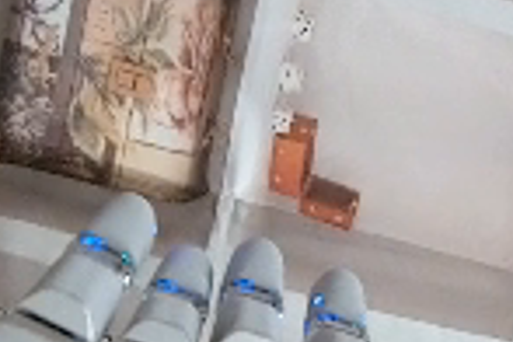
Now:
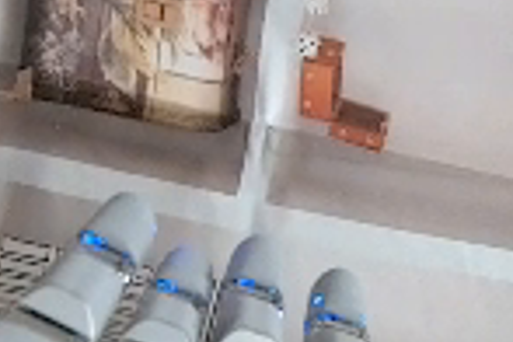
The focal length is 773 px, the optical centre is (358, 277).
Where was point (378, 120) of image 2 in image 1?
[348, 199]
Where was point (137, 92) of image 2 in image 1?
[105, 159]
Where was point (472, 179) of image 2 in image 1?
[441, 261]
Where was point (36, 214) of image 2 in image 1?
out of view
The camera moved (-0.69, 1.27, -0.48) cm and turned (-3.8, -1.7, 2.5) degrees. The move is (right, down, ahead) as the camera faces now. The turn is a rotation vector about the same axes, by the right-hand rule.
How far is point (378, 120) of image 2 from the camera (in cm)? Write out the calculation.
Match in image 1: (348, 199)
Lens distortion: small, but non-square pixels can throw off triangulation
Depth by eye ≈ 46.8 cm
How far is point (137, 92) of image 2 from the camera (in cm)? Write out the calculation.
Match in image 1: (105, 159)
Lens distortion: small, but non-square pixels can throw off triangulation
Depth by eye ≈ 43.3 cm
